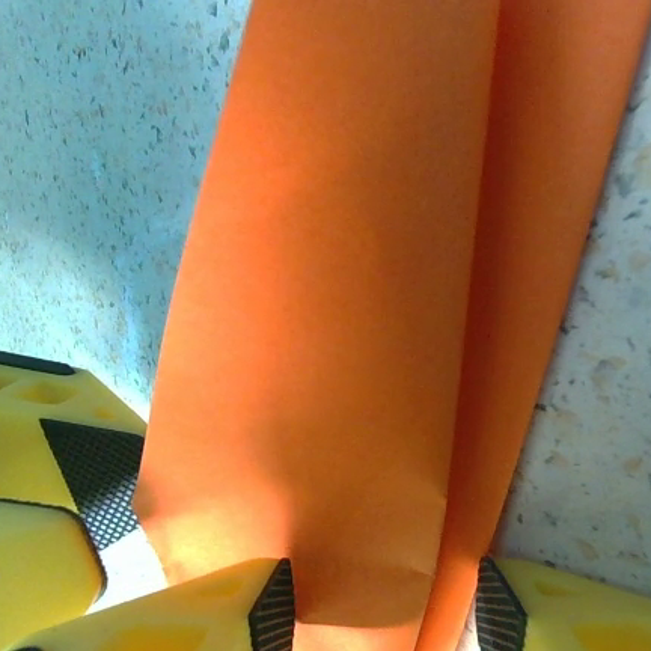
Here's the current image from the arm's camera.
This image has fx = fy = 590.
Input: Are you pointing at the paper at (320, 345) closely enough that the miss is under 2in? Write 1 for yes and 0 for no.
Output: 1
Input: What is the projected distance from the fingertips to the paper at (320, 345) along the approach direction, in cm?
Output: 1.5cm.
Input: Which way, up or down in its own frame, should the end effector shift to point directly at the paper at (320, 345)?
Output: Up.
